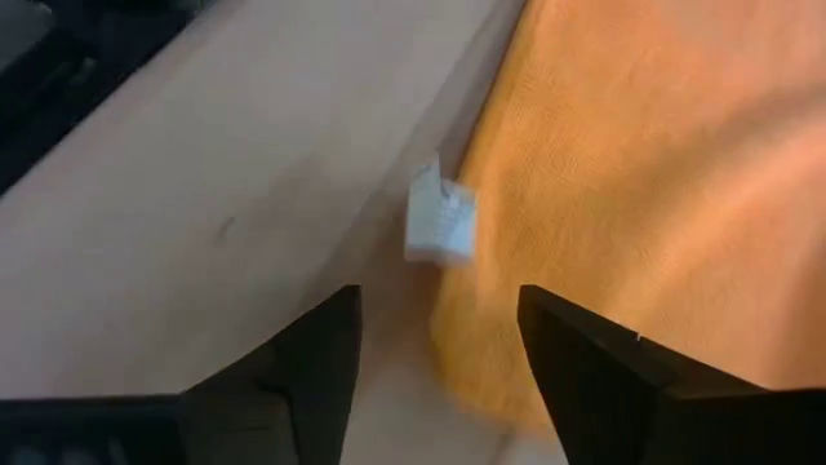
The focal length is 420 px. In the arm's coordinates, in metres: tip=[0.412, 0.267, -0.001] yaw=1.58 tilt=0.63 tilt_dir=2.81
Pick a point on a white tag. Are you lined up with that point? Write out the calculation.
White tag: pixel (440, 226)
Spot straight below the gripper: (440, 305)
Gap right in the picture ≈ -0.005 m
Gap up in the picture ≈ 0.019 m
Picture right, in the arm's axes = (cos(yaw), sin(yaw)) = (cos(1.58), sin(1.58)) = (-0.009, 1.000)
Picture up, in the arm's axes = (-sin(yaw), cos(yaw)) = (-1.000, -0.009)
Move = gap right * picture right + gap up * picture up = -0.005 * (-0.009, 1.000) + 0.019 * (-1.000, -0.009) = (-0.019, -0.005) m
Target = tip + move = (0.412, 0.267) + (-0.019, -0.005) = (0.393, 0.262) m
Length of the move = sqrt((-0.019)^2 + (-0.005)^2) = 0.01965 m
Lined up (within 0.02 m)? 0.01965 < 0.02, so yes
